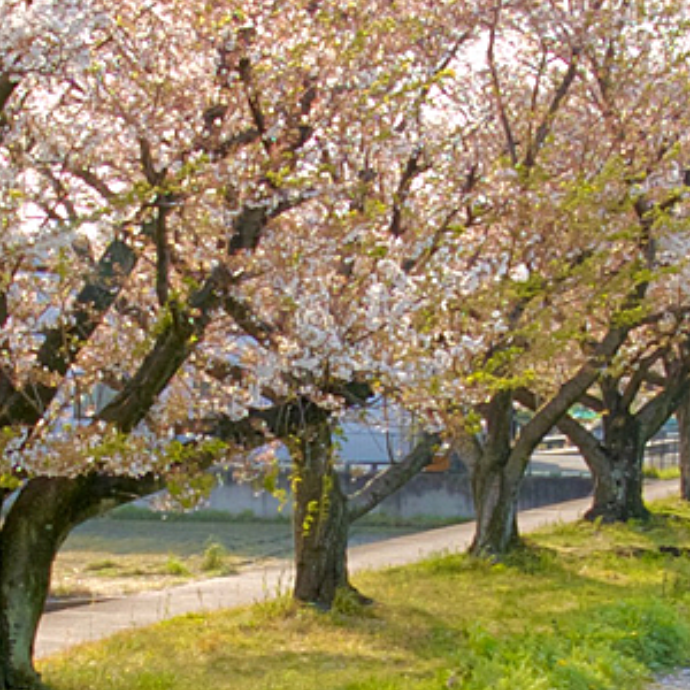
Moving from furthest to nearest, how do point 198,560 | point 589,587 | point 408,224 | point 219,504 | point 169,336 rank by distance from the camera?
point 219,504
point 198,560
point 589,587
point 408,224
point 169,336

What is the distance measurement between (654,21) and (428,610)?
8558 mm

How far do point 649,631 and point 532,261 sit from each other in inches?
238

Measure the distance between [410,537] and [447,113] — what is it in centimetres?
1489

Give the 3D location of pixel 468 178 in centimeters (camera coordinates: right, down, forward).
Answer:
(151, -201, 1904)

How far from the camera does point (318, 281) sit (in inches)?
573

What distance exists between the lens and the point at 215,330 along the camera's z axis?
1548cm

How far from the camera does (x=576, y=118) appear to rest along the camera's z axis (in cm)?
2154

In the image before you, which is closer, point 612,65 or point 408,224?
point 408,224

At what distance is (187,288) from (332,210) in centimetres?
178

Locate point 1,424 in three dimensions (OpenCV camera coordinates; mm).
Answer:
(-3016, 711, 13645)

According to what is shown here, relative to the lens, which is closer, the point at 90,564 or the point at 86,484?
the point at 86,484

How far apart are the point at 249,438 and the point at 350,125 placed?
11.2ft

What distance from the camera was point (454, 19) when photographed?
18.9 m

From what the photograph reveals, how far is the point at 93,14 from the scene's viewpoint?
38.7 feet

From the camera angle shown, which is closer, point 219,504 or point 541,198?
point 541,198

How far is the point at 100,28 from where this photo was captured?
1231cm

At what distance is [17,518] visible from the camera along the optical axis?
582 inches

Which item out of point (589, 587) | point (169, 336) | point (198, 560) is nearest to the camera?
point (169, 336)

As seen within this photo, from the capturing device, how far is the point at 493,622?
60.3 ft

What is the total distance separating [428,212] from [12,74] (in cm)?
694

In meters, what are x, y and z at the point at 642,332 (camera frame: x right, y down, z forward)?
(5.07, -0.21, 26.05)

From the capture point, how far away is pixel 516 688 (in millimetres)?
12165
